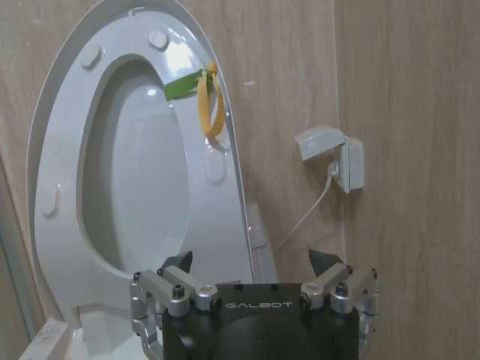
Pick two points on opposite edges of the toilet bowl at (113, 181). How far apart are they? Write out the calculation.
Physical span: about 37.1 cm
Edges: (29, 205), (236, 148)
Span in the image = sqrt((236 - 29)^2 + (205 - 148)^2) = 215 px
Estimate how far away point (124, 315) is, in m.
0.47
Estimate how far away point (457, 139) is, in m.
0.34
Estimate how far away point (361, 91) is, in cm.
58.5
